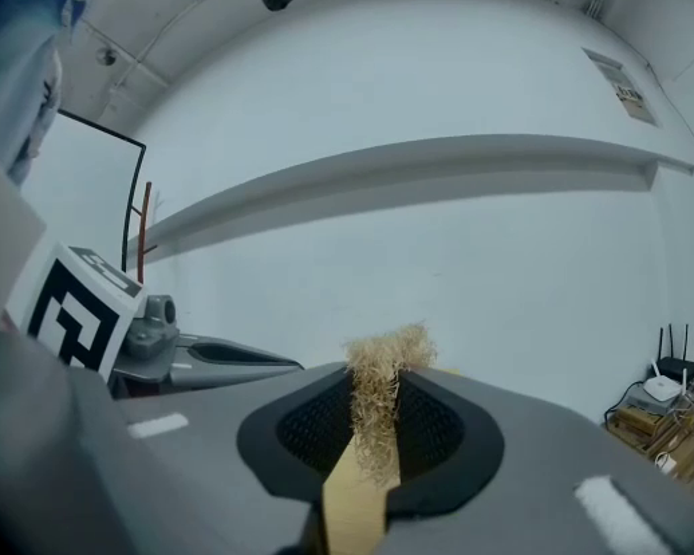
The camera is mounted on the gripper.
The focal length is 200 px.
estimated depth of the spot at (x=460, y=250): 0.611 m
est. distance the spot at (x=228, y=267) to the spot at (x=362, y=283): 0.641 m
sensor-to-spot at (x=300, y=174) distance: 0.689 m
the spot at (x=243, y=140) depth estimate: 0.714 m
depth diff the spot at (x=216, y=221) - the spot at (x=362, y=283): 0.227 m
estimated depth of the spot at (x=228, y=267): 0.899 m
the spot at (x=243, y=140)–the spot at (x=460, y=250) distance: 0.964 m
